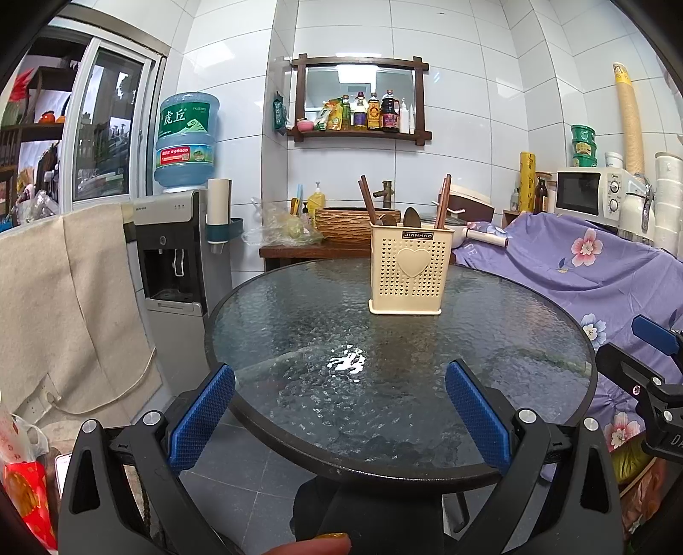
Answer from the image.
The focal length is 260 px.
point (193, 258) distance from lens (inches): 32.6
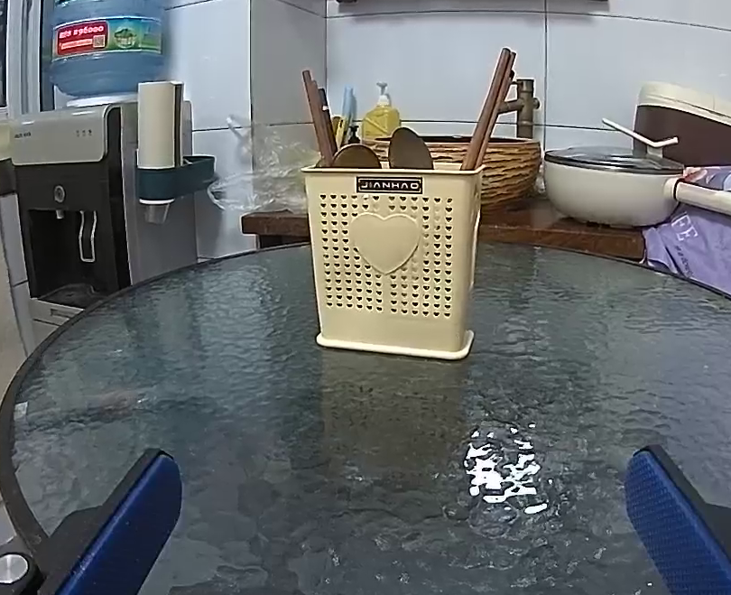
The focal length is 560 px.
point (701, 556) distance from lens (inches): 2.9
